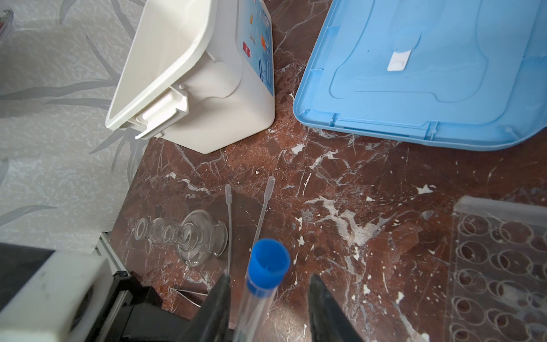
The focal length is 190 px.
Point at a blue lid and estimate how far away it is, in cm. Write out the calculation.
Pixel: (261, 273)
Edges: (250, 260), (288, 268)
Apparent size = √((288 - 250)² + (268 - 260)²) = 39 px
Real size ≈ 1.6 cm
Distance from the camera = focal length · real size / apparent size = 190 · 1.6 / 39 = 7.8 cm
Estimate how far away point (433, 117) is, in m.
0.202
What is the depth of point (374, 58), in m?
0.258
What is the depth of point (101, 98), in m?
0.574
